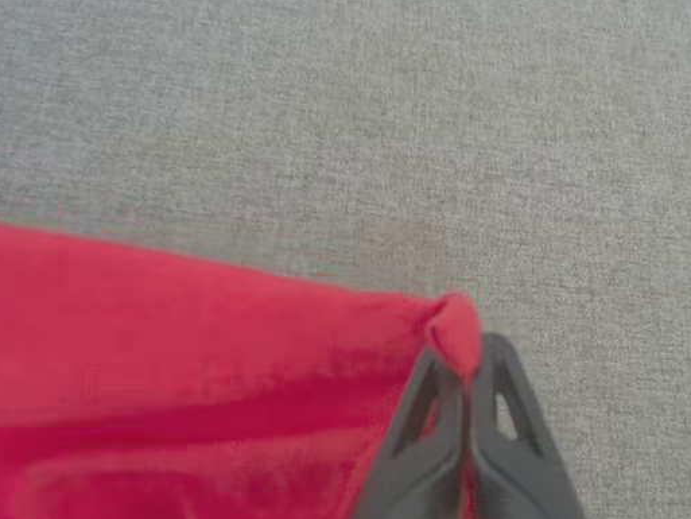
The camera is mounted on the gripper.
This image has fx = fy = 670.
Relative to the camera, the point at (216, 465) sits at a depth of 14.0 cm.
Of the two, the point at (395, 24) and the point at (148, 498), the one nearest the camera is the point at (148, 498).
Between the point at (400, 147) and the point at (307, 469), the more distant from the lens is the point at (400, 147).
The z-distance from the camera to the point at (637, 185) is 19.6 cm.
